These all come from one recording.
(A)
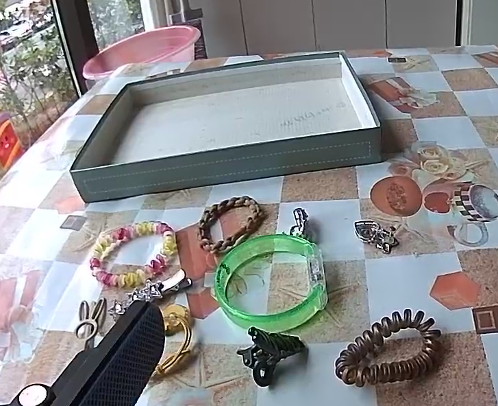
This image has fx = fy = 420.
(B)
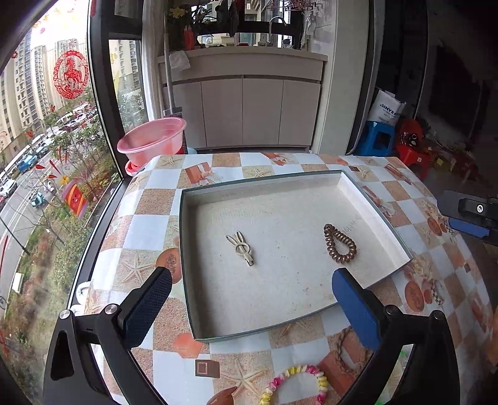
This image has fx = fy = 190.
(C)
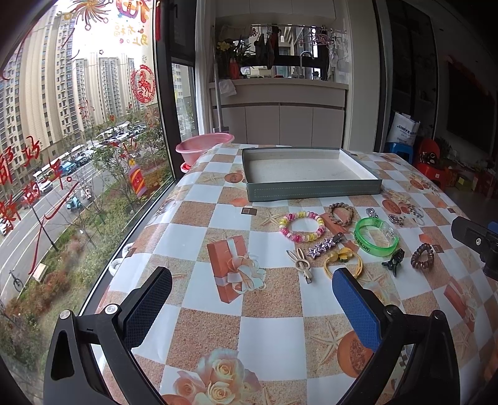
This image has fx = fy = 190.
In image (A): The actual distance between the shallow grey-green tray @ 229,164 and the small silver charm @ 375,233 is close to 14.2 cm.
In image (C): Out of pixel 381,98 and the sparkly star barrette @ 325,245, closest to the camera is the sparkly star barrette @ 325,245.
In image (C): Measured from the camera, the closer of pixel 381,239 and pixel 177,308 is pixel 177,308.
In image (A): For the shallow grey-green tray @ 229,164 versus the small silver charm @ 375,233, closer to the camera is the small silver charm.
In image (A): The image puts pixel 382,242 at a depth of 28.1 cm.
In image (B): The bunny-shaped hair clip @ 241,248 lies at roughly 24.4 cm from the camera.
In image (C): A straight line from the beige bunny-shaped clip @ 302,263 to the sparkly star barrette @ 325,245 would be 4.4 cm long.
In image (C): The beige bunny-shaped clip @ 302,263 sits 22.2 cm from the camera.
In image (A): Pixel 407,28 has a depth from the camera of 148.7 cm.
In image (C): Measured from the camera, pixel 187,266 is 22.0 cm away.
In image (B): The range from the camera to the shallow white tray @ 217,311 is 18.8 cm.
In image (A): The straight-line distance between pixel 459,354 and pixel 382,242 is 10.0 cm.
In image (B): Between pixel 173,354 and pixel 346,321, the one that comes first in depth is pixel 173,354.
